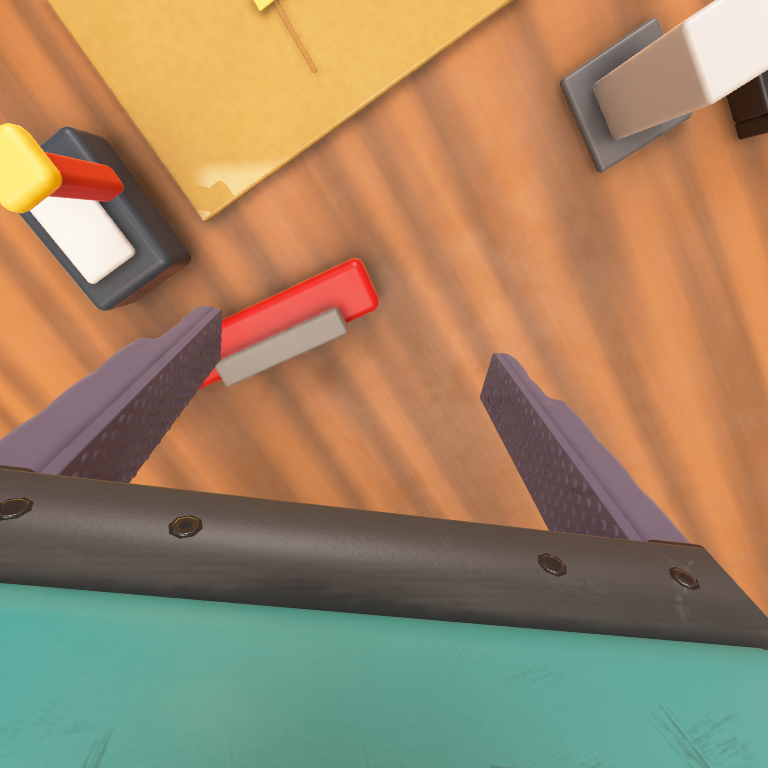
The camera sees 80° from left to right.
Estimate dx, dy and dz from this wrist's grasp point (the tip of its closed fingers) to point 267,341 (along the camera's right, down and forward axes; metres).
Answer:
(-0.063, -0.014, 0.085)

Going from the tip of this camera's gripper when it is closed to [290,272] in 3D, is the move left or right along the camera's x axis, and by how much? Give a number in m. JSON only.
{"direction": "left", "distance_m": 0.052}

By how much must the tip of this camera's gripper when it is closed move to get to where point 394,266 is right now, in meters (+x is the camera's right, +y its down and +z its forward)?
(0.019, -0.067, 0.104)

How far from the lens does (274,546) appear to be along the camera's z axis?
68 millimetres

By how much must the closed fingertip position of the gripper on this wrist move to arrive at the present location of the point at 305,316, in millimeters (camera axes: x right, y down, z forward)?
(-40, -31, 91)

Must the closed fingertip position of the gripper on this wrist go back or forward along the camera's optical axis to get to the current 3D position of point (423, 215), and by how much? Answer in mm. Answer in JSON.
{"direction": "forward", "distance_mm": 93}

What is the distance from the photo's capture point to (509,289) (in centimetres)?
31.6

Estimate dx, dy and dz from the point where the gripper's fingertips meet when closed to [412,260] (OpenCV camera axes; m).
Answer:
(0.031, -0.071, 0.102)

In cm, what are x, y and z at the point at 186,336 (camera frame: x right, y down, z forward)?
(-7.0, -1.7, 16.1)

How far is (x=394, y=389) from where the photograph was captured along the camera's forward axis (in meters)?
0.340

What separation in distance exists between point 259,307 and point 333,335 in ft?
0.175

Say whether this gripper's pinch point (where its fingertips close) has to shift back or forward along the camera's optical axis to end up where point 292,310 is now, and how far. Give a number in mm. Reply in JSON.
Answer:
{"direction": "forward", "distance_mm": 90}

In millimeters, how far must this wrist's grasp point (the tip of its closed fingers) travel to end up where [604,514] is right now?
124

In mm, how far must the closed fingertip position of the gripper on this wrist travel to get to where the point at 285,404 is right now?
154

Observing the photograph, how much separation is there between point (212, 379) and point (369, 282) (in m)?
0.127

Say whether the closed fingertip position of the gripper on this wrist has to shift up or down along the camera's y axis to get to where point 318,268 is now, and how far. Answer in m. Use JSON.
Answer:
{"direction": "up", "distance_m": 0.066}

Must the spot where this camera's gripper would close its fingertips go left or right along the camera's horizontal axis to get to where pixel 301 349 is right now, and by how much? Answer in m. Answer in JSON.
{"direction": "left", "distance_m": 0.041}

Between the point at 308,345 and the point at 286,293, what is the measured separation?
3.7cm

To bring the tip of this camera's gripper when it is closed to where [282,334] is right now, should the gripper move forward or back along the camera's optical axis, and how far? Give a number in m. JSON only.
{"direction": "forward", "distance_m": 0.083}

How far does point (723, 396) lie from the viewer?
0.340 metres
